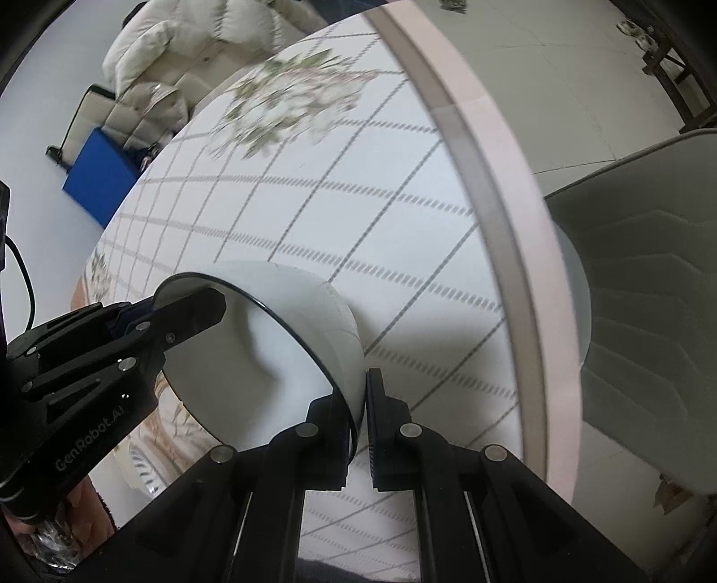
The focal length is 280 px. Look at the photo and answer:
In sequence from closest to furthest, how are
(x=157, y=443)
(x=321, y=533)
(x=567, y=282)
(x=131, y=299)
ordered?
(x=567, y=282), (x=321, y=533), (x=131, y=299), (x=157, y=443)

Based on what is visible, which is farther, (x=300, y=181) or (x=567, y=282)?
(x=300, y=181)

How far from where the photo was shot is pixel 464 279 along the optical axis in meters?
0.170

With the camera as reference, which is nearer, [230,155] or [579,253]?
[230,155]

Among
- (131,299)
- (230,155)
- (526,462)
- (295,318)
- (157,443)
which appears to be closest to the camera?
(295,318)

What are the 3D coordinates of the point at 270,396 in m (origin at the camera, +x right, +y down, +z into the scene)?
(-0.051, 0.055, 0.153)

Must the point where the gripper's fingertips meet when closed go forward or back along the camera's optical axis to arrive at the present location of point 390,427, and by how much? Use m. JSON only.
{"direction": "back", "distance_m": 0.048}

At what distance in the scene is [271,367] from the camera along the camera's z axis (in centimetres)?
15.4

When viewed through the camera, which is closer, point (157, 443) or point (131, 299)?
point (131, 299)

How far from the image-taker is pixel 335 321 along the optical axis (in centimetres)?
10.8

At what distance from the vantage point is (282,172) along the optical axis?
0.675ft

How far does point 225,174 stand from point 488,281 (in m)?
0.249

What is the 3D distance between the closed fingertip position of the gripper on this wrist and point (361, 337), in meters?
0.073

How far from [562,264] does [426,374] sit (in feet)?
0.401

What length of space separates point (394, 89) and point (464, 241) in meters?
0.131

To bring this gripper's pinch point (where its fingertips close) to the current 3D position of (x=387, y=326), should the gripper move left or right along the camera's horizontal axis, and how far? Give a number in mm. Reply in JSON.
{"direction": "right", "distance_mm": 21}

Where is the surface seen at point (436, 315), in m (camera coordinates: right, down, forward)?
(0.054, 0.007, 0.180)

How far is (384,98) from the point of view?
0.550ft

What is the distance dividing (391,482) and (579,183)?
0.429m

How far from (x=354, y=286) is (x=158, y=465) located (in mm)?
461

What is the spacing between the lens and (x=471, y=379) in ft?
0.579

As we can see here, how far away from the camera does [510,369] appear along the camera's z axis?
166mm

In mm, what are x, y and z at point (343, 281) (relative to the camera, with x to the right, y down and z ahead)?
(-9, -16, 200)

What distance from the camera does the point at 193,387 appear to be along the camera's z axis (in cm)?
13.4

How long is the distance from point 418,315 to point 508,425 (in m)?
0.111

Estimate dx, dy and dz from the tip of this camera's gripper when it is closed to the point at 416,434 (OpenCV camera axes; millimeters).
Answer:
(16, 1, -57)

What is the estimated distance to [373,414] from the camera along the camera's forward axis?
0.290 ft
